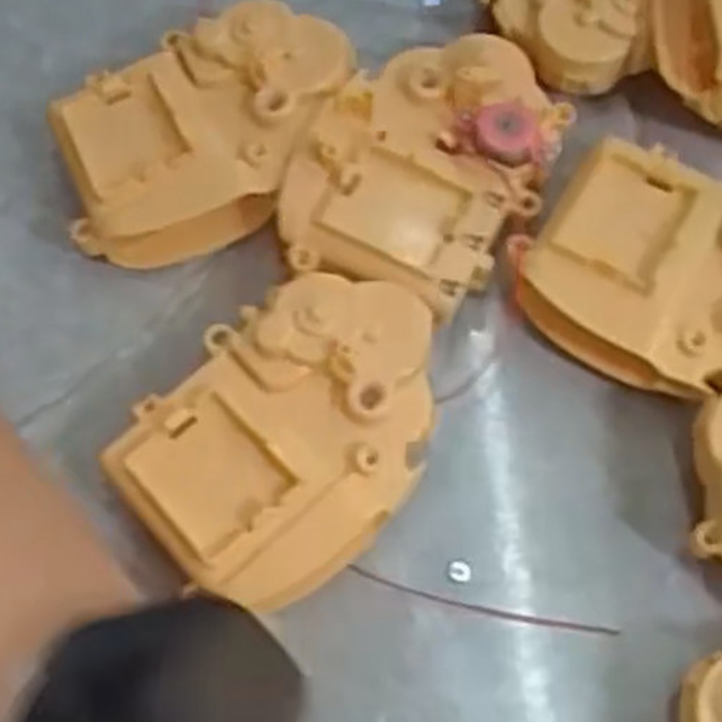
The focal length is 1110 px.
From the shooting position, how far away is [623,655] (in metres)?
0.32

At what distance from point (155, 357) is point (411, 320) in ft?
0.29

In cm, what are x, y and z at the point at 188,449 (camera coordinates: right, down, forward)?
(-4.8, 2.5, 31.6)

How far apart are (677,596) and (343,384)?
0.12 m

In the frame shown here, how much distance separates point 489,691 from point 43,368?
0.17 meters

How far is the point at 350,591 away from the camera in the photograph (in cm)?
32.3

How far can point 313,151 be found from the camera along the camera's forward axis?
0.34 m

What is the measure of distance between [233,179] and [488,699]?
172mm

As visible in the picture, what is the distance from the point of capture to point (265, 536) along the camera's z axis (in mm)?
302

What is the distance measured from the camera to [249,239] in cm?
36.5

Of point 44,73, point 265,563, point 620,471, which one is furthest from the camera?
point 44,73

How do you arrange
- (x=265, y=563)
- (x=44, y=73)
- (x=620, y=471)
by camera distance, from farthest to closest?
1. (x=44, y=73)
2. (x=620, y=471)
3. (x=265, y=563)

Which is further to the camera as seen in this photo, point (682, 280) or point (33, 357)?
point (33, 357)

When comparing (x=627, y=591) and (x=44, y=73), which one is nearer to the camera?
(x=627, y=591)

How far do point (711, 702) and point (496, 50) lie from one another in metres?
0.21

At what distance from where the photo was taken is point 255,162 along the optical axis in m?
0.35

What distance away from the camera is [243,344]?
0.32 metres

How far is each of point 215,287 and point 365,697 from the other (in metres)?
0.14

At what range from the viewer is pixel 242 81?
36.1 centimetres

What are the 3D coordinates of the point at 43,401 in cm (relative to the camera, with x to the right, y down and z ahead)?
(-10.0, 1.2, 35.8)

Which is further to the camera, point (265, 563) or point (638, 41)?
point (638, 41)

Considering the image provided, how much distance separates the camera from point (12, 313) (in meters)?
0.37

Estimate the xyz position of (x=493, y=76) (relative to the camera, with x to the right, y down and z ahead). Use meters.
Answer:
(0.043, -0.092, 0.353)
